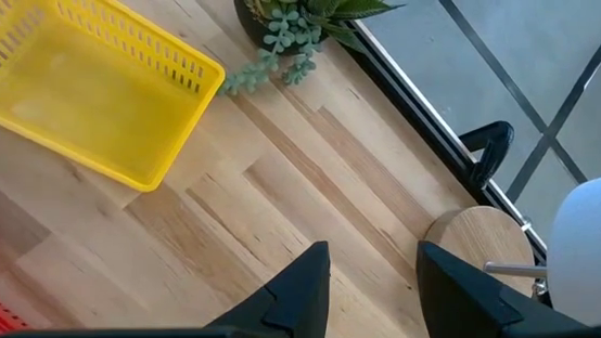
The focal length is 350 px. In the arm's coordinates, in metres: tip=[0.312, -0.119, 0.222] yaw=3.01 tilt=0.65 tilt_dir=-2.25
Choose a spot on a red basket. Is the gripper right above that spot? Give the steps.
Red basket: pixel (5, 321)
Spot straight below the gripper: (258, 258)
Error right in the image ≈ -0.174 m
Error up in the image ≈ -0.044 m
Image right, in the arm's axes = (cos(yaw), sin(yaw)) = (cos(3.01), sin(3.01)) = (-0.991, 0.131)
Image up, in the arm's axes = (-sin(yaw), cos(yaw)) = (-0.131, -0.991)
Move = error right × image right + error up × image up = -0.174 × (-0.991, 0.131) + (-0.044) × (-0.131, -0.991) = (0.178, 0.021) m
New position = tip + move = (0.312, -0.119) + (0.178, 0.021) = (0.490, -0.098) m
Length of the move = √(0.178² + 0.021²) = 0.179 m
Lined up (within 0.02 m)? 0.179 ≥ 0.02, so no
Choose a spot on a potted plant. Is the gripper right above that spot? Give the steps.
Potted plant: pixel (288, 25)
Spot straight below the gripper: (258, 258)
Error right in the image ≈ 0.005 m
Error up in the image ≈ 0.198 m
Image right, in the arm's axes = (cos(yaw), sin(yaw)) = (cos(3.01), sin(3.01)) = (-0.991, 0.131)
Image up, in the arm's axes = (-sin(yaw), cos(yaw)) = (-0.131, -0.991)
Move = error right × image right + error up × image up = 0.005 × (-0.991, 0.131) + 0.198 × (-0.131, -0.991) = (-0.031, -0.196) m
New position = tip + move = (0.312, -0.119) + (-0.031, -0.196) = (0.281, -0.315) m
Length of the move = √((-0.031)² + (-0.196)²) = 0.198 m
Lined up (within 0.02 m)? 0.198 ≥ 0.02, so no
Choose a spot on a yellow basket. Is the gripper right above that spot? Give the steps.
Yellow basket: pixel (104, 87)
Spot straight below the gripper: (258, 258)
Error right in the image ≈ -0.137 m
Error up in the image ≈ 0.141 m
Image right, in the arm's axes = (cos(yaw), sin(yaw)) = (cos(3.01), sin(3.01)) = (-0.991, 0.131)
Image up, in the arm's axes = (-sin(yaw), cos(yaw)) = (-0.131, -0.991)
Move = error right × image right + error up × image up = -0.137 × (-0.991, 0.131) + 0.141 × (-0.131, -0.991) = (0.117, -0.158) m
New position = tip + move = (0.312, -0.119) + (0.117, -0.158) = (0.429, -0.277) m
Length of the move = √(0.117² + (-0.158)²) = 0.197 m
Lined up (within 0.02 m)? 0.197 ≥ 0.02, so no
